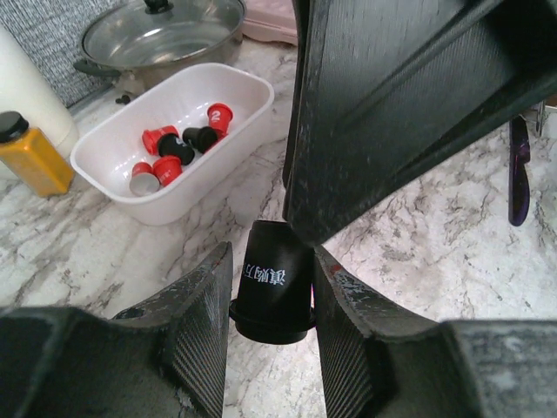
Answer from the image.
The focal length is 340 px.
[INFO] the spot at (323, 402) z-depth (cm): 27.4
[INFO] camera-to-spot at (487, 222) distance (cm): 36.2
[INFO] depth of the spot at (459, 278) (cm): 32.8
[INFO] the spot at (465, 43) camera depth (cm): 8.3
